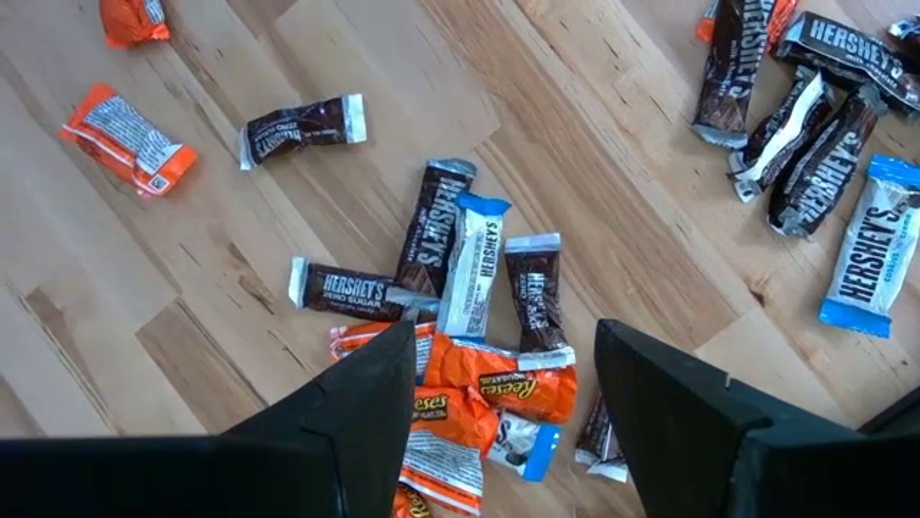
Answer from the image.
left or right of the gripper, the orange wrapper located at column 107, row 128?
left
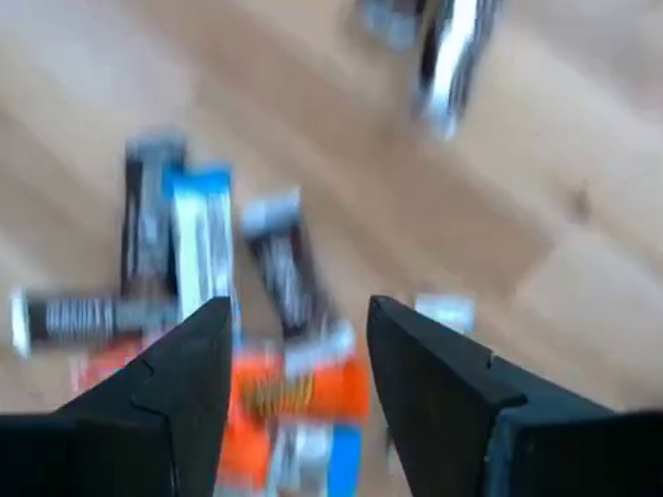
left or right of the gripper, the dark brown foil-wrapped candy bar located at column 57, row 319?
left
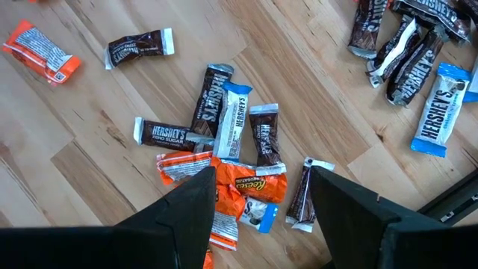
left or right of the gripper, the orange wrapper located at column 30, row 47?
left
